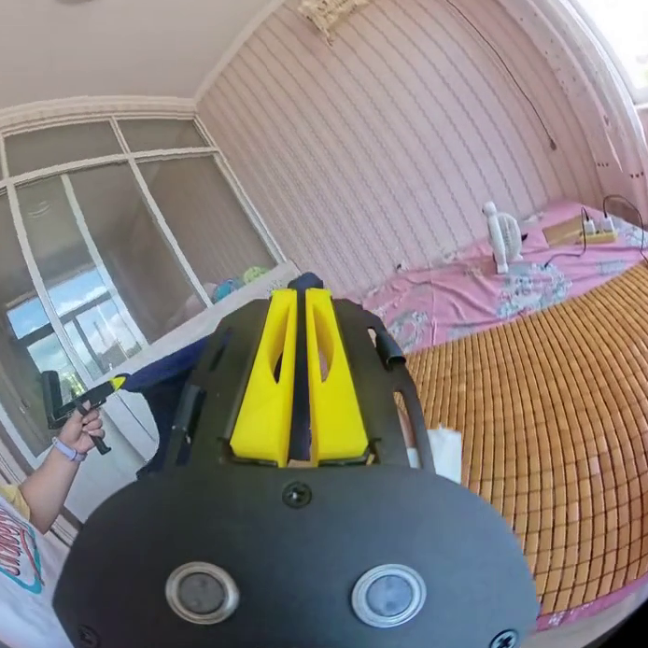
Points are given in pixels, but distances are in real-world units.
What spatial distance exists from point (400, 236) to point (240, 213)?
1.398 meters

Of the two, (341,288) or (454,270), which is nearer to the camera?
(454,270)

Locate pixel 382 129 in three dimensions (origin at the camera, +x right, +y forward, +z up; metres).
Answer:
(0.434, 1.464, 1.308)

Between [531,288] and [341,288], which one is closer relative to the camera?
[531,288]

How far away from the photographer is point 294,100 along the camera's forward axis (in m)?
1.544

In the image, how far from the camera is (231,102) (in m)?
1.703

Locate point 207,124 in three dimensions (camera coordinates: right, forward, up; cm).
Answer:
(-110.1, 189.1, 190.1)

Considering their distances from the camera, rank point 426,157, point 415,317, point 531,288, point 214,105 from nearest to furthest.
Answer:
point 531,288 → point 415,317 → point 426,157 → point 214,105

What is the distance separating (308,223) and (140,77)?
1.867 metres

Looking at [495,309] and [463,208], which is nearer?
[495,309]

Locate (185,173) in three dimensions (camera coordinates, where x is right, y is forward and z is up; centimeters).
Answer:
(-115.1, 175.1, 123.7)

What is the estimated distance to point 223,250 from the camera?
1.942 metres

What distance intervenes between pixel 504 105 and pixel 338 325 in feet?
6.724

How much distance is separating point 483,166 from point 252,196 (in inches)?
73.86

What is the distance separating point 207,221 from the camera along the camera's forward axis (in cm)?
187.3

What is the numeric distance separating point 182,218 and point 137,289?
28.05 inches

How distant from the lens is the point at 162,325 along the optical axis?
138.7 cm

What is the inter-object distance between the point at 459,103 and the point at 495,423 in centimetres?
183.1

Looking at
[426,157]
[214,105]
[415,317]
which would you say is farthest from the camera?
[214,105]

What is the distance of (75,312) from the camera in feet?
3.231

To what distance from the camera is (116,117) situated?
1182mm

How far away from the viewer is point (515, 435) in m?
0.432

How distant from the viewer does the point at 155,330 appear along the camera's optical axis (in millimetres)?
1342
